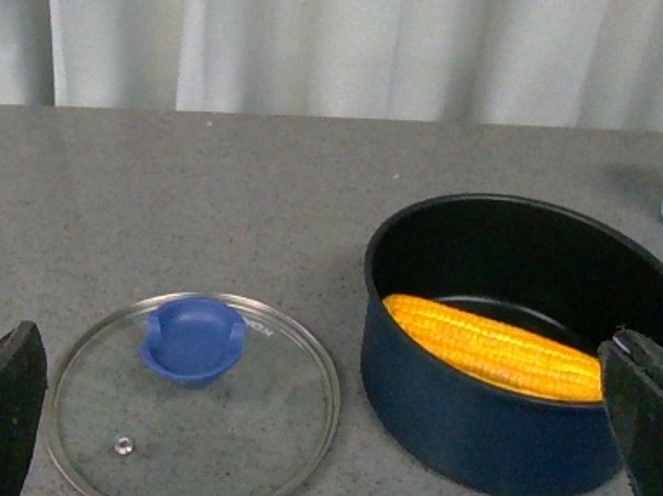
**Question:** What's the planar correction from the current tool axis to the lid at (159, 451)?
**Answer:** 2.3 in left, then 9.1 in down

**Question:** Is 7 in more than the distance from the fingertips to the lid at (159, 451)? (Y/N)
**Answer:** N

